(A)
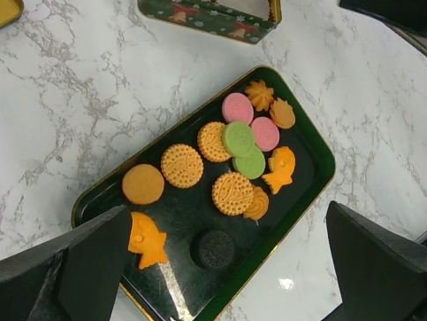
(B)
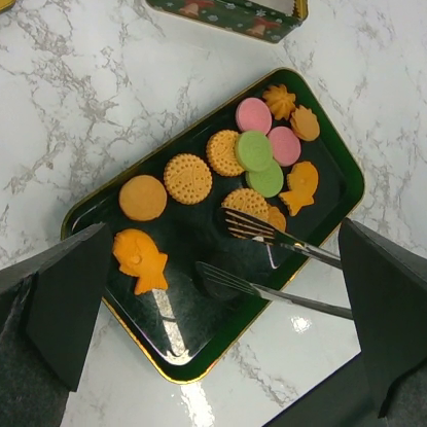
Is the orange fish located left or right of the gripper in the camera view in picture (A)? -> Left
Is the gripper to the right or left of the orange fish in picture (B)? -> Right
